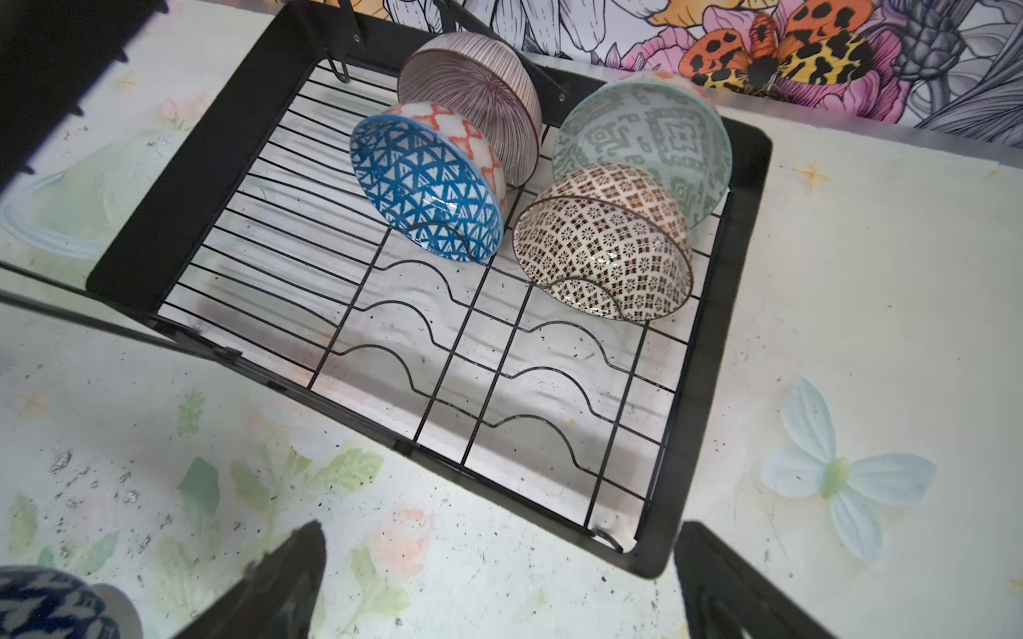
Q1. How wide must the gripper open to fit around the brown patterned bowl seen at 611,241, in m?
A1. About 0.108 meters

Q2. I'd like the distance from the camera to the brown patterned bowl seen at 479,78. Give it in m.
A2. About 0.279 meters

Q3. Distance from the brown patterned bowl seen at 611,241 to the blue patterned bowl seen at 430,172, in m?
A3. About 0.153 meters

